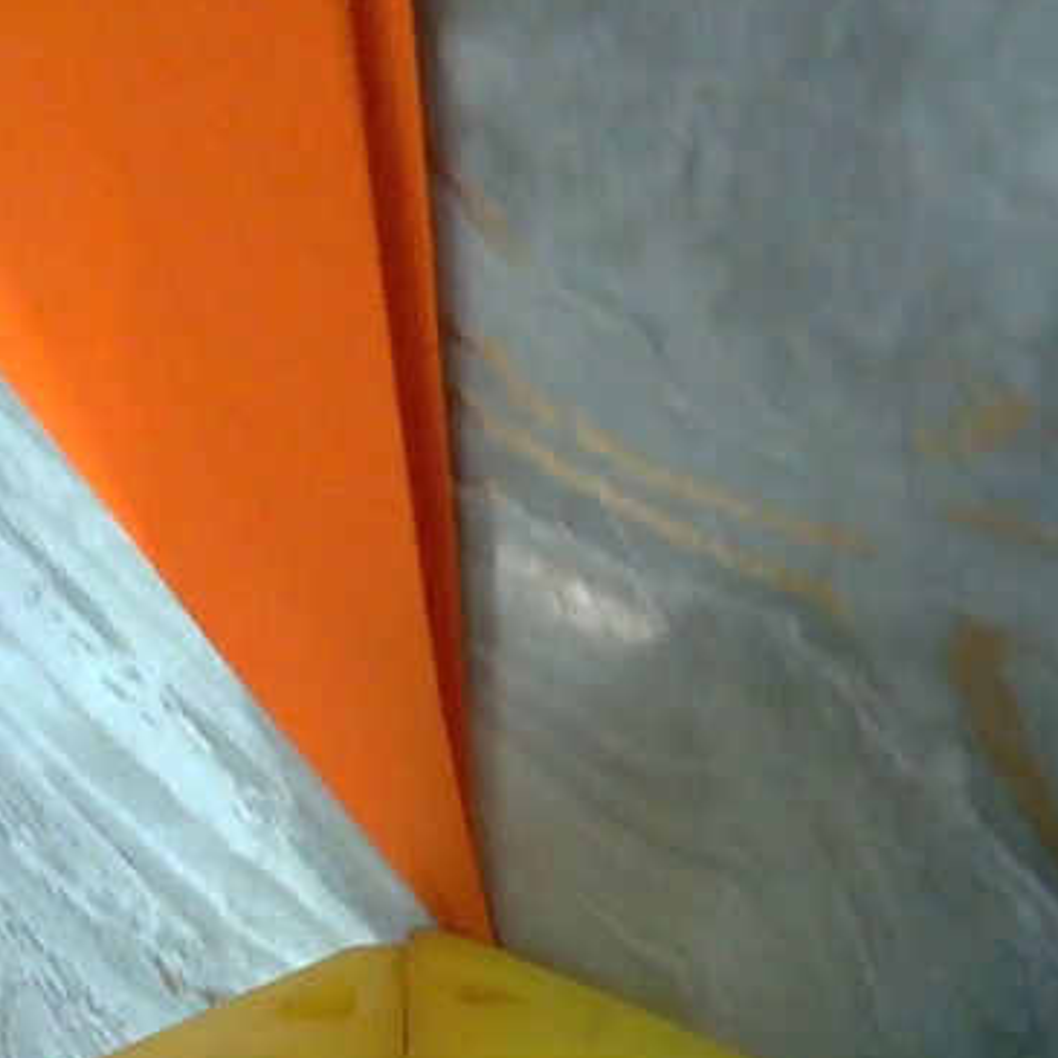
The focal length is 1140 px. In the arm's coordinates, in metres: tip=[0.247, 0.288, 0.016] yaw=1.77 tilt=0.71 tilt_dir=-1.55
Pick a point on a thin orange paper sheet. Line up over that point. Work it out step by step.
Thin orange paper sheet: pixel (117, 97)
Going straight down, the gripper lands at: (425, 983)
Error right in the picture ≈ -0.023 m
Error up in the picture ≈ 0.070 m
Picture right, in the arm's axes = (cos(yaw), sin(yaw)) = (cos(1.77), sin(1.77)) = (-0.198, 0.980)
Picture up, in the arm's axes = (-sin(yaw), cos(yaw)) = (-0.980, -0.198)
Move = error right * picture right + error up * picture up = -0.023 * (-0.198, 0.980) + 0.070 * (-0.980, -0.198) = (-0.064, -0.036) m
Target = tip + move = (0.247, 0.288) + (-0.064, -0.036) = (0.183, 0.252) m
Length of the move = sqrt((-0.064)^2 + (-0.036)^2) = 0.073 m
Already lined up (within 0.02 m)? 0.073 >= 0.02, so no
